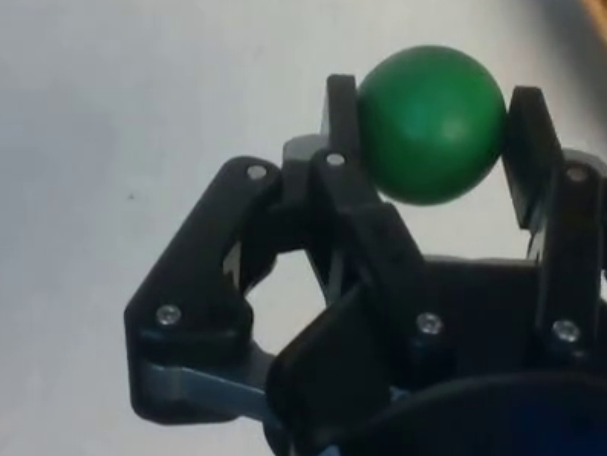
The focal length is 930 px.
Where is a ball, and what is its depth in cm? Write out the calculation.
Position in the image: (430, 104)
Endpoints: (431, 46), (431, 204)
Size in pixels = 204 - 46 = 158 px
True size ~ 3.6 cm
Depth = focal length * true size / size in pixels = 930 * 3.6 / 158 = 21.2 cm
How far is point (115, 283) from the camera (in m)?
0.497
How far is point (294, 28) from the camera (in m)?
0.422
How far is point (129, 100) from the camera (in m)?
0.436
